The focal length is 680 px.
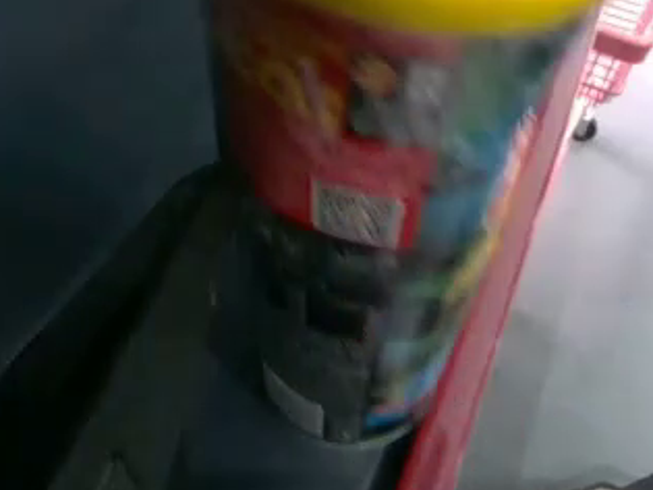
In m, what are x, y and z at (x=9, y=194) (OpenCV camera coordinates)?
(-0.128, -0.021, 0.306)

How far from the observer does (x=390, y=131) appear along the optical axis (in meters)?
0.11

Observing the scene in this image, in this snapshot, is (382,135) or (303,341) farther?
(303,341)

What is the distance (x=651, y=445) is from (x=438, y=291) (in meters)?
1.28

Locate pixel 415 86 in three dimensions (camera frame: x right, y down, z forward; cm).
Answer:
(1.4, -2.4, 10.2)

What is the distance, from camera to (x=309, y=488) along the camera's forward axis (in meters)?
0.24

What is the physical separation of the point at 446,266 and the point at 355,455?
115 millimetres

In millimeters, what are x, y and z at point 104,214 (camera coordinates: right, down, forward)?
(-90, -13, 301)

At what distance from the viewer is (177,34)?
35.7cm

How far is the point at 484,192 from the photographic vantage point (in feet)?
0.45

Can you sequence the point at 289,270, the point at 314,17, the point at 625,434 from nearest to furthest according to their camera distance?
the point at 314,17
the point at 289,270
the point at 625,434

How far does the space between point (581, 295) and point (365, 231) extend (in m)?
1.36

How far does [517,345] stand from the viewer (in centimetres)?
132.5

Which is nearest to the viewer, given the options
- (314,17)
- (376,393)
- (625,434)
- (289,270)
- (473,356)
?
(314,17)

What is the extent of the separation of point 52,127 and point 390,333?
0.699 ft

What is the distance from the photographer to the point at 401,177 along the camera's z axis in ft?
0.41

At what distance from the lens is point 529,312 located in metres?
1.36

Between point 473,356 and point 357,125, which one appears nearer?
point 357,125

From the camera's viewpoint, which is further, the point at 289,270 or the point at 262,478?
the point at 262,478

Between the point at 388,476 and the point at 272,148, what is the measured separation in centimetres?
16.0

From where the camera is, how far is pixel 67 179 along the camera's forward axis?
310mm

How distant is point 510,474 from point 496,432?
7.8cm

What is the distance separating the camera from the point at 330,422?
23.3cm
